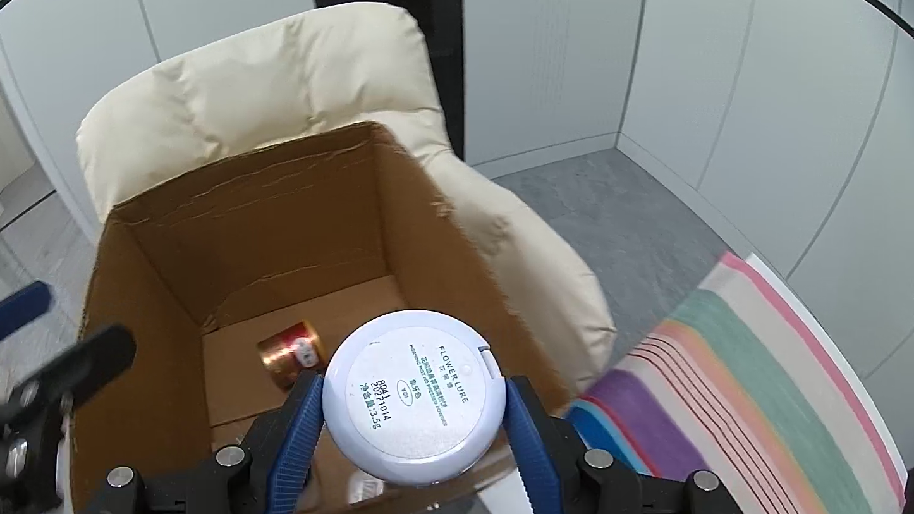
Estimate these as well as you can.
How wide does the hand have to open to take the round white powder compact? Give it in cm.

approx. 5.3 centimeters

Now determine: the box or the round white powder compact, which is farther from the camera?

the box

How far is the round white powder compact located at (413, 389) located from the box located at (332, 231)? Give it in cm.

approx. 33.7 centimeters

